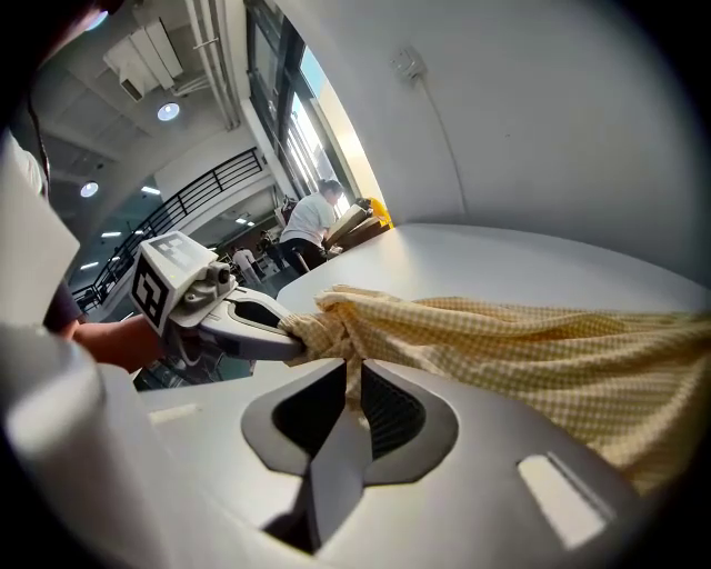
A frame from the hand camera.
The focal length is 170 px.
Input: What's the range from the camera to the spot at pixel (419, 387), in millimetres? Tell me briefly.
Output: The spot at pixel (419, 387) is at a depth of 70 mm.
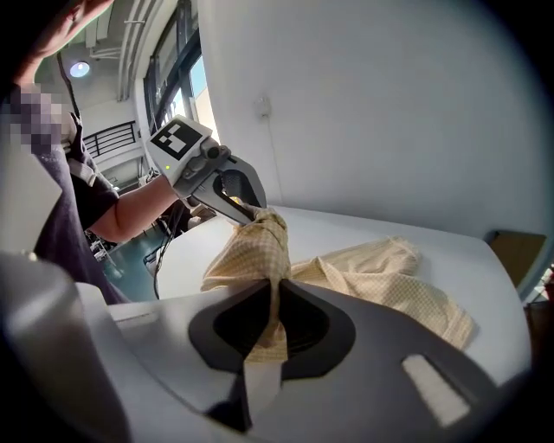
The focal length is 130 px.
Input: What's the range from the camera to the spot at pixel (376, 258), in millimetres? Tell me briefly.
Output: The spot at pixel (376, 258) is at a depth of 235 mm.
